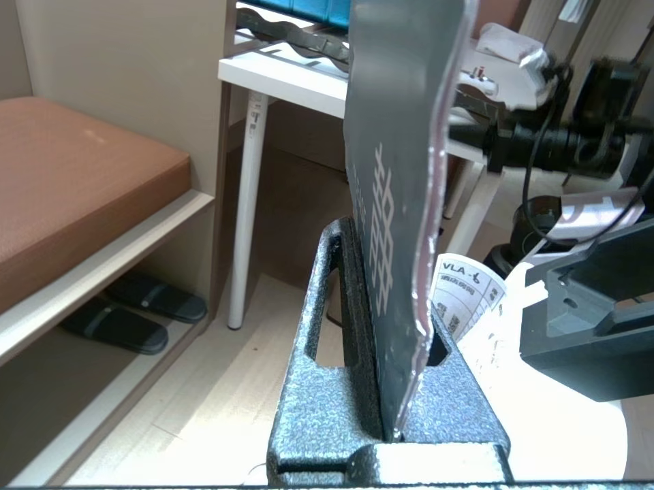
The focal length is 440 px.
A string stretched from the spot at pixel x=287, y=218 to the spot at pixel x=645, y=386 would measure 1559 millimeters.
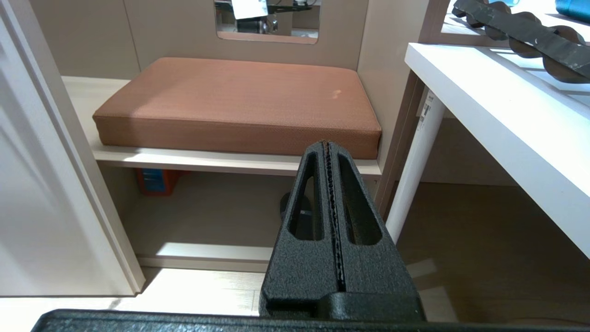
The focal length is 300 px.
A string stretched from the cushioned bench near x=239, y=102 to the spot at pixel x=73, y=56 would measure 703 millimeters.
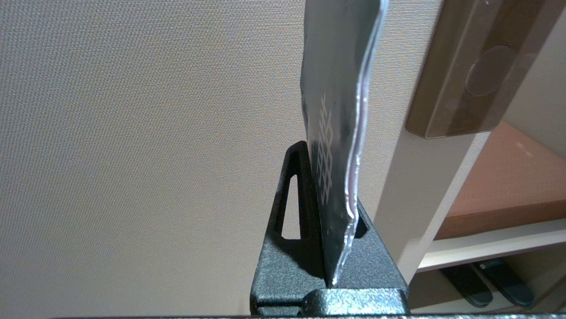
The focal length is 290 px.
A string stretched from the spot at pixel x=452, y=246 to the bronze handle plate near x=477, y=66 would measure 566 millimeters.
